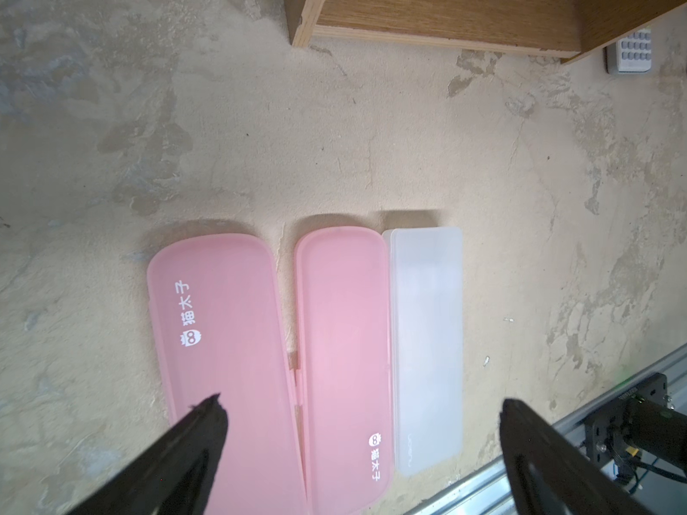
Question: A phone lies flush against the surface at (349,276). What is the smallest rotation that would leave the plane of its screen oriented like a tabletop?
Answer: 4°.

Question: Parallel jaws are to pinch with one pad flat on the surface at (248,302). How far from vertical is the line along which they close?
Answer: 4°.

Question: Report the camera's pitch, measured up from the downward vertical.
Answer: 20°.

